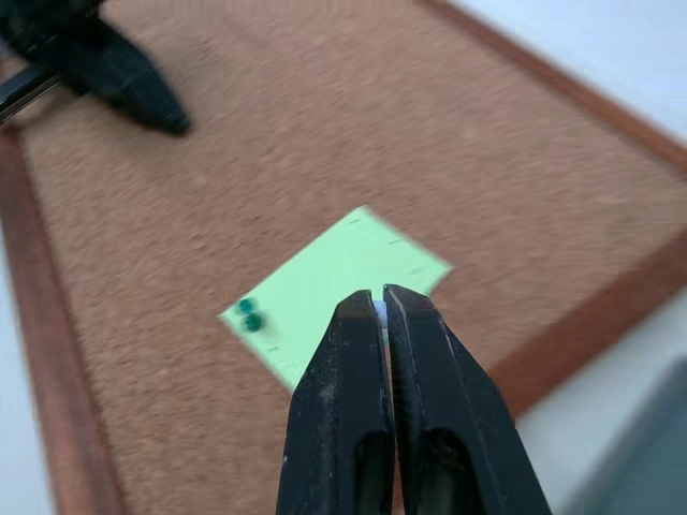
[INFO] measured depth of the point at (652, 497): 132 mm
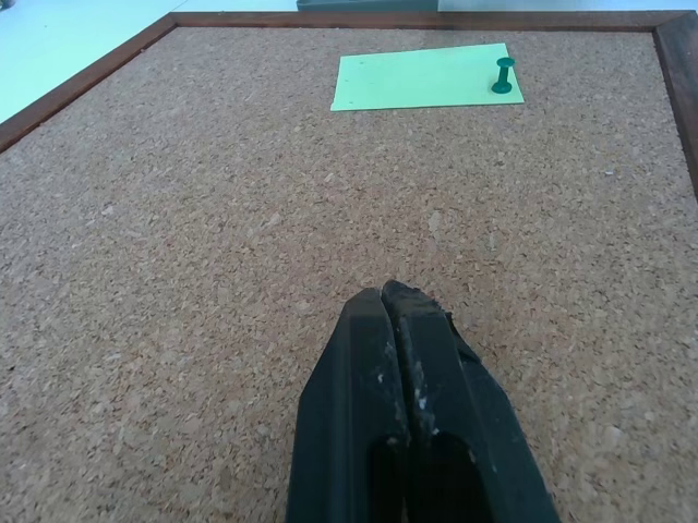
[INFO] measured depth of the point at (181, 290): 120 mm
